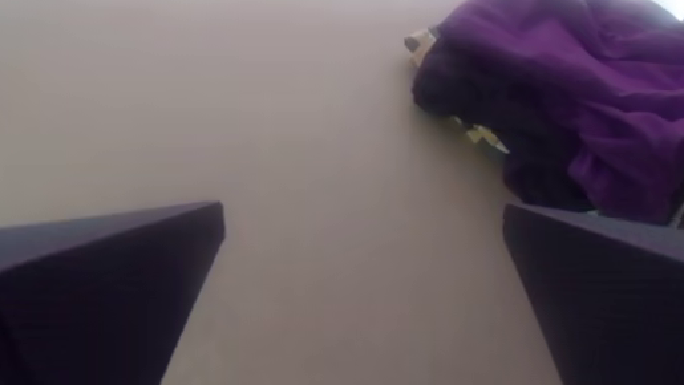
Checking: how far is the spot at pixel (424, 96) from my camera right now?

40.9 centimeters

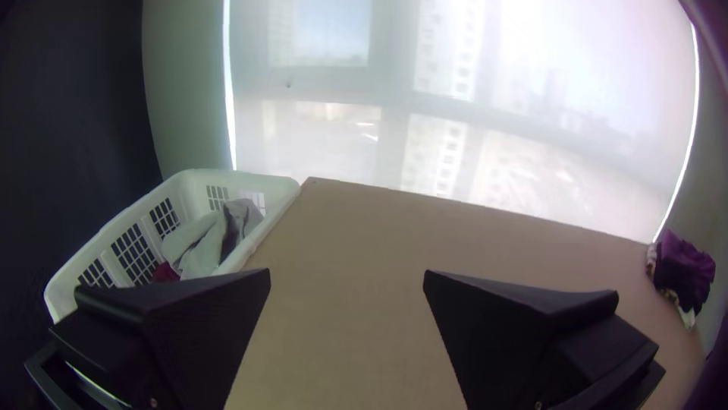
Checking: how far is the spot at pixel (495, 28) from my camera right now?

47.5 centimeters

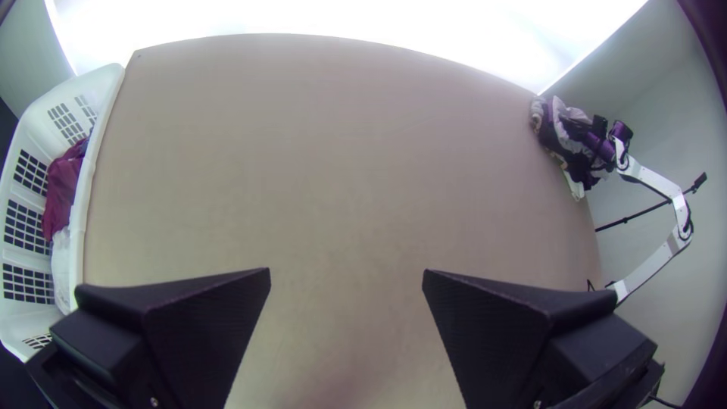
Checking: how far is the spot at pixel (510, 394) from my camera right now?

4.0 centimeters

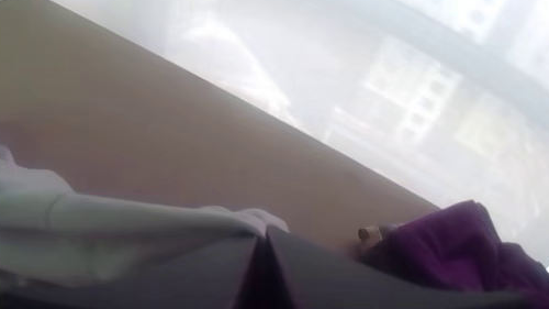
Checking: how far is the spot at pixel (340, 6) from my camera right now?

68.2 centimeters

